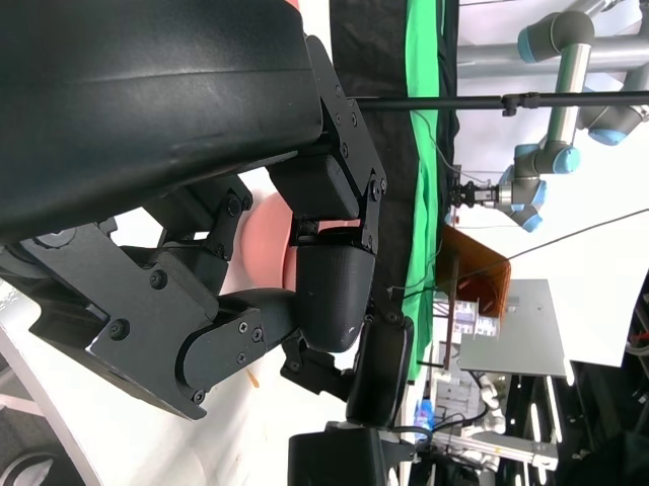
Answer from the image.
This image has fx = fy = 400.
**Could you work out the distance between point (488, 314) and point (399, 454)?
1) 0.26 m
2) 1.52 m
3) 0.84 m
4) 0.47 m**
3)

**I want to know how far point (399, 454) is from the camera.
1) 0.05 m
2) 0.16 m
3) 0.29 m
4) 0.09 m**
3)

**Could you check if point (488, 314) is closer to the camera than 2 m?
1) No
2) Yes**
2)

**Does point (486, 407) appear closer to the camera than point (445, 153) in this picture?
1) Yes
2) No**
2)

